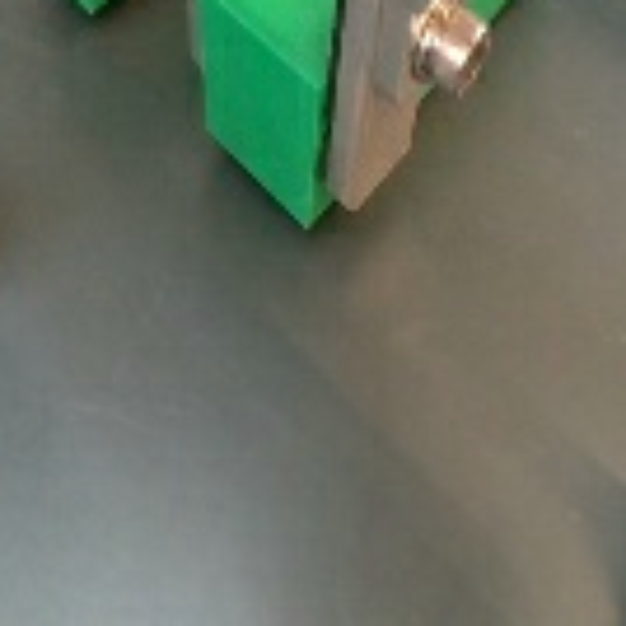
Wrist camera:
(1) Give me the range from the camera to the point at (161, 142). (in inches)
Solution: 6.3 inches
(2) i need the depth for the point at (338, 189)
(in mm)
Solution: 143 millimetres
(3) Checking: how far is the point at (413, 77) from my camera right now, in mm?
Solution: 124 millimetres
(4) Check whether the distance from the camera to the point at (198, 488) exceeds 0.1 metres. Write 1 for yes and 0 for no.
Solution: 1
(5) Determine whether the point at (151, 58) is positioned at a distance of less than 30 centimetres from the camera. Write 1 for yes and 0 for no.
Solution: 1
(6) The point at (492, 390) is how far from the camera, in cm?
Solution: 13.7 centimetres
